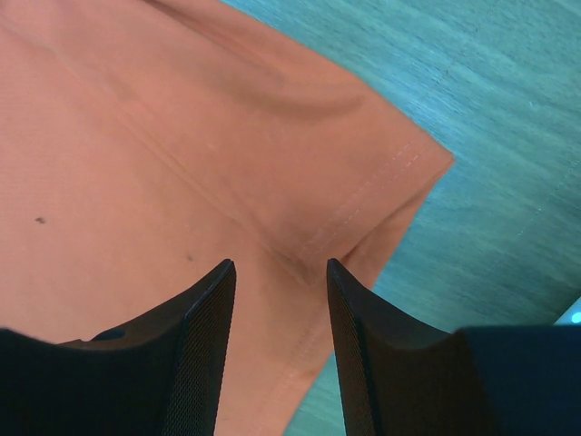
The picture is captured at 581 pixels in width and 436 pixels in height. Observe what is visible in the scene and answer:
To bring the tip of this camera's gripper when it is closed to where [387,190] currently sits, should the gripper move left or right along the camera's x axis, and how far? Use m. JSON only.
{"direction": "right", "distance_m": 0.047}

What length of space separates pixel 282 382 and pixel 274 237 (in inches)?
3.44

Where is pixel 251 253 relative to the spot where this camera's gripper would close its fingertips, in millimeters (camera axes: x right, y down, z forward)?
(-15, -3, 29)

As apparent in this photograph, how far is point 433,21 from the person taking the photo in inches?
5.66

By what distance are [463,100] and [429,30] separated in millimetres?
32

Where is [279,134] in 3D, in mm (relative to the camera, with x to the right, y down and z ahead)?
(-6, -38, 160)

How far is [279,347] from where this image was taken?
0.193 meters

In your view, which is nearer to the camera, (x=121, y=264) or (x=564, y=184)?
(x=564, y=184)

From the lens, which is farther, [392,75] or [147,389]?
[392,75]

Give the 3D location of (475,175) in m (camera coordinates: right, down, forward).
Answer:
(0.082, -0.020, 0.161)

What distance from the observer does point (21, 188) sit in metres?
0.179

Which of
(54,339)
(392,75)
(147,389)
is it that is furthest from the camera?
(54,339)

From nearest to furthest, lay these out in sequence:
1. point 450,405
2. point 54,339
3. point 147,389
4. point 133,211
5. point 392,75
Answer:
point 450,405 → point 147,389 → point 392,75 → point 133,211 → point 54,339

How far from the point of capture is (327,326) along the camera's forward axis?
0.612ft

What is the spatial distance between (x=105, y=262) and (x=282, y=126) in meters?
0.116

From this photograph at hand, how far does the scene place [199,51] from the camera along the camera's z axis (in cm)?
14.6

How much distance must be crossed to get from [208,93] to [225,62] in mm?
17

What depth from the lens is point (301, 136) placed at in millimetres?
159

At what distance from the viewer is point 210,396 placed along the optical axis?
105 millimetres

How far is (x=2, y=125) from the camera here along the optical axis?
170 mm

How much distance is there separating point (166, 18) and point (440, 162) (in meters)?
0.126

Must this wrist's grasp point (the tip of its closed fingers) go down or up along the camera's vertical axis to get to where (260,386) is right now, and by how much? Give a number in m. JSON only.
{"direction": "down", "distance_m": 0.074}

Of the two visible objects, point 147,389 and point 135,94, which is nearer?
point 147,389

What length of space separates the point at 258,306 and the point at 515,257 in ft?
0.420

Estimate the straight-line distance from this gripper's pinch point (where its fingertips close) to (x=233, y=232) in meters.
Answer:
0.038

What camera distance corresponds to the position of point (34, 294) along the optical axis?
0.196 metres

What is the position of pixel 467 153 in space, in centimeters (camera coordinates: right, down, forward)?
(7.7, -3.0, 15.8)
